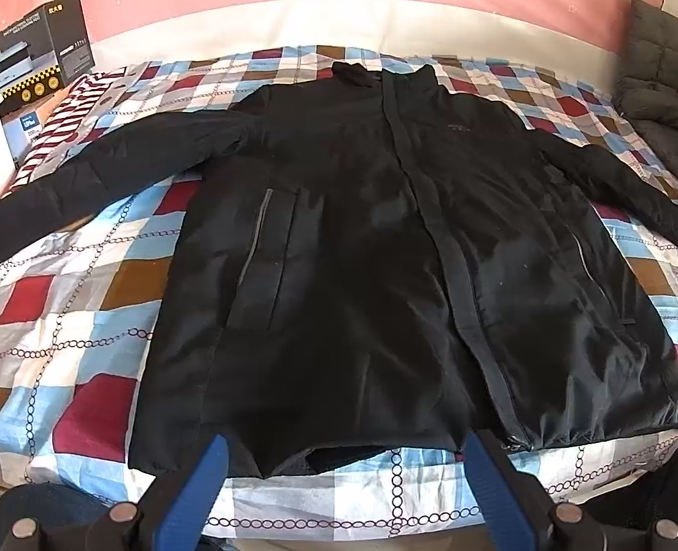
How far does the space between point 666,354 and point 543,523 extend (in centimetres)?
34.1

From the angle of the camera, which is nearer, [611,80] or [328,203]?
[328,203]

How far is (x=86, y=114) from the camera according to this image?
2.100 feet

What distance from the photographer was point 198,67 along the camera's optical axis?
766 millimetres

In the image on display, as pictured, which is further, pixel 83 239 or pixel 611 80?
pixel 611 80

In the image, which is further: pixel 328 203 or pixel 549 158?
pixel 549 158

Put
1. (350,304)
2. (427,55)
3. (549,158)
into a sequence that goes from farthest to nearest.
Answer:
(427,55)
(549,158)
(350,304)

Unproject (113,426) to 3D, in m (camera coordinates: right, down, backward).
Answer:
(-0.170, 0.106, -0.227)

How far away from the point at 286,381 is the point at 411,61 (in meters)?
0.90

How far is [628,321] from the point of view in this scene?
0.997 feet

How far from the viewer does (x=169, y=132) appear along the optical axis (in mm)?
451

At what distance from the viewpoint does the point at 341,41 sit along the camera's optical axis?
852 mm

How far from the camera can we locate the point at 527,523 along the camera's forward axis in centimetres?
6.0

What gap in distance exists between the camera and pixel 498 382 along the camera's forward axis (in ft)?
0.73

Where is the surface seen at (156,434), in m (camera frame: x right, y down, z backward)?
(-0.115, 0.095, -0.200)

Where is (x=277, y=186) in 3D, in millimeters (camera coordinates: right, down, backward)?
(-65, -97, -395)

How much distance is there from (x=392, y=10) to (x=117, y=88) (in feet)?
2.27

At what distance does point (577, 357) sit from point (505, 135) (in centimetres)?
41.7

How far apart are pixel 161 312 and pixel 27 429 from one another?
0.534 ft

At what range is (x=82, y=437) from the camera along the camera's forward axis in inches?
8.59

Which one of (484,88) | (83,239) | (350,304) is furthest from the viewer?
(484,88)

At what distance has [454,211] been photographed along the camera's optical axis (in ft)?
1.21

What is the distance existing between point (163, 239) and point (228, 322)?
6.77 inches
